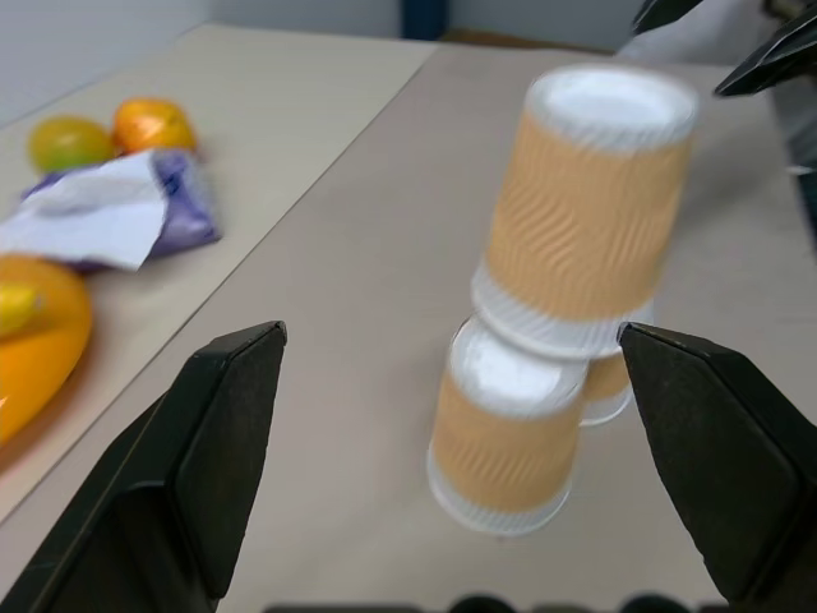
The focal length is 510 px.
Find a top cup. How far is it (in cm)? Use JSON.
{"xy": [589, 210], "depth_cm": 15.0}
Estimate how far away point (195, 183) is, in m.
0.379
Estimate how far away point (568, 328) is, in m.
0.177
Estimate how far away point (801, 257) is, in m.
0.350
